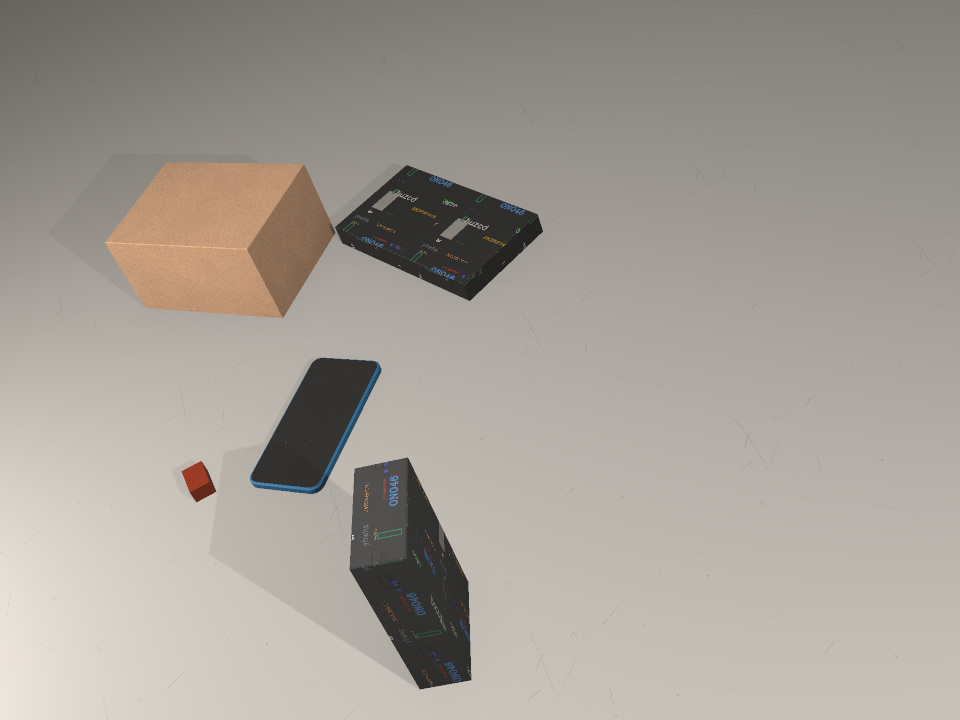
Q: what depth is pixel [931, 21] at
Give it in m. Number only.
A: 1.37
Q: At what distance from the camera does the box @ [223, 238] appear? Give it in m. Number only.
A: 1.28
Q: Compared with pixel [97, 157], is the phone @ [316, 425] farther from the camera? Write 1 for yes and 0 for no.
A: 0
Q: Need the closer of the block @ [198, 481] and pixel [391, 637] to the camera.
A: pixel [391, 637]
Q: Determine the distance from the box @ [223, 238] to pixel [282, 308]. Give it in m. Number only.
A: 0.09
